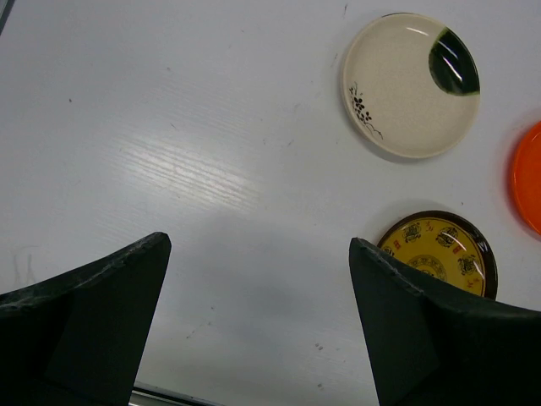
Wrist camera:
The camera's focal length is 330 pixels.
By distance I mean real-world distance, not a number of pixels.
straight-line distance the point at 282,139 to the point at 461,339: 291 mm
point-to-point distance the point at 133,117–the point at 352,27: 244 mm
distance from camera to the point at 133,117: 316 mm
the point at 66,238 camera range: 306 mm
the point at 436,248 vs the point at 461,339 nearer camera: the point at 461,339
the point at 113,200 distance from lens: 312 mm
